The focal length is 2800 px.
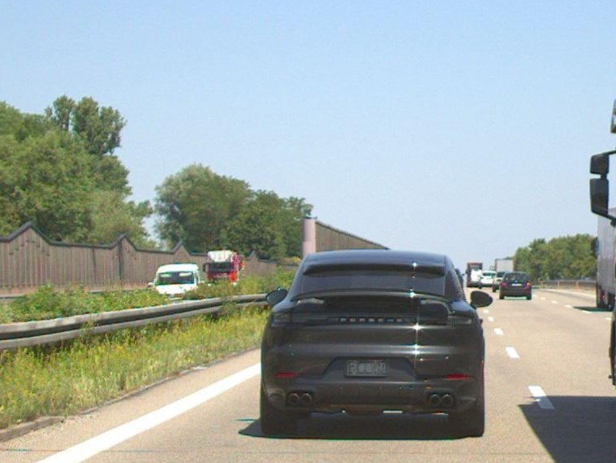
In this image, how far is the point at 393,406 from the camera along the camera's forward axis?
73.8 feet

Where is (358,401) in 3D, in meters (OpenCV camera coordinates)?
(0.40, 1.35, 22.41)

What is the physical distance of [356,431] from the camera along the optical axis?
82.7ft

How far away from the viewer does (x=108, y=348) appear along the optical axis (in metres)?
37.5

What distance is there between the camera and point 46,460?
2064 centimetres

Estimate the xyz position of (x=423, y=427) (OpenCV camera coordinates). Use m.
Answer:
(1.07, 1.81, 26.05)

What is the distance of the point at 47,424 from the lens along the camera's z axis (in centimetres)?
2471

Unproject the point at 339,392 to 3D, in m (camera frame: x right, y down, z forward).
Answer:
(0.25, 1.27, 22.41)

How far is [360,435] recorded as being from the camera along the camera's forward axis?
2466cm

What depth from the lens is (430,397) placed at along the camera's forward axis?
22.3m

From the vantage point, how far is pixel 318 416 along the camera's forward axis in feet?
74.4

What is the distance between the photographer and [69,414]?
85.9 feet
